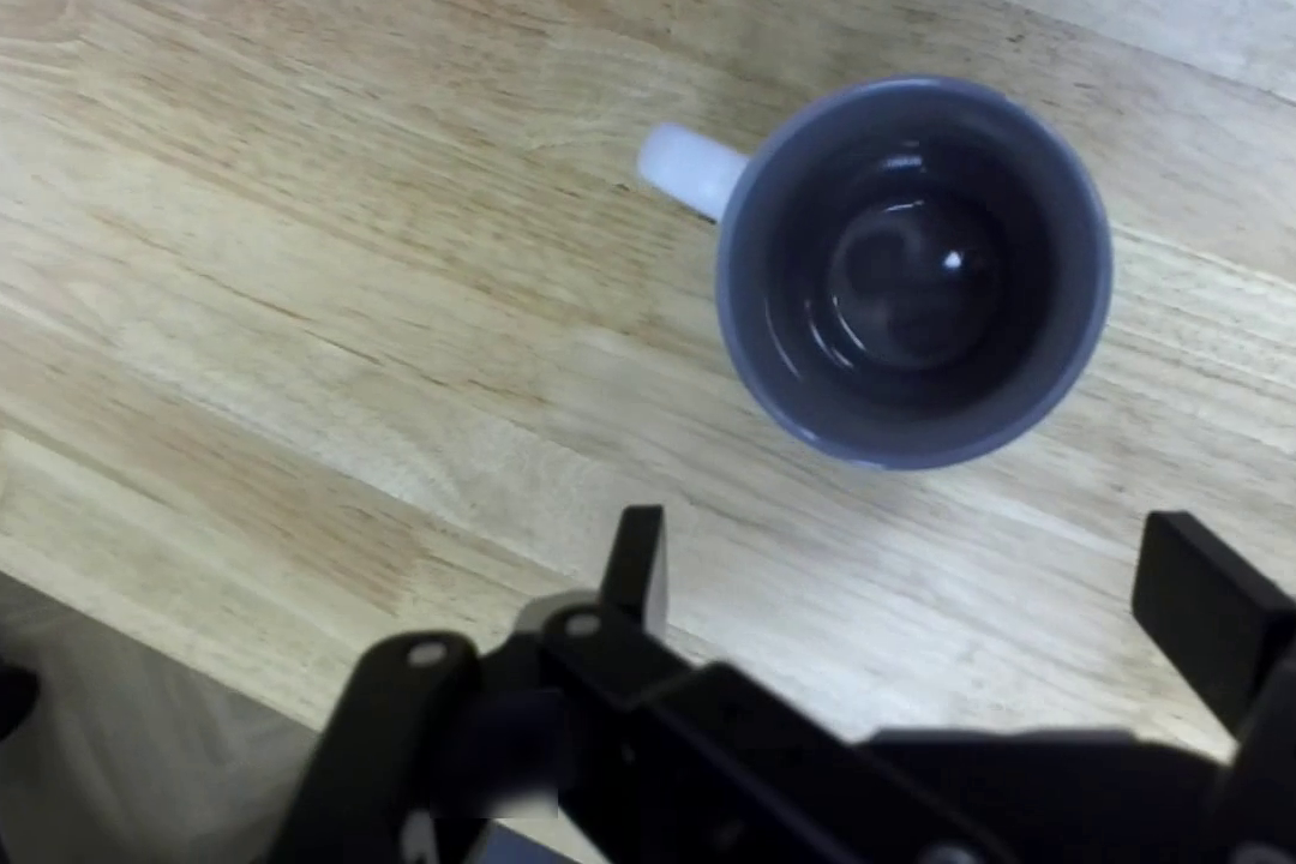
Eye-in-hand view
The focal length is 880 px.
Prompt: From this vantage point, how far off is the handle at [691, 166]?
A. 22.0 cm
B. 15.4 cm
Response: A

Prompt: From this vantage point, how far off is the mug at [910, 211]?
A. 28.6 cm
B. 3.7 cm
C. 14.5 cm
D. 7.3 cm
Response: A

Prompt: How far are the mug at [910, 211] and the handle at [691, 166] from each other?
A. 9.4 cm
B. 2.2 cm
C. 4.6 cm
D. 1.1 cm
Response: A

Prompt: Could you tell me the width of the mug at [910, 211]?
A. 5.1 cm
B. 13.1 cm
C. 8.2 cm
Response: C

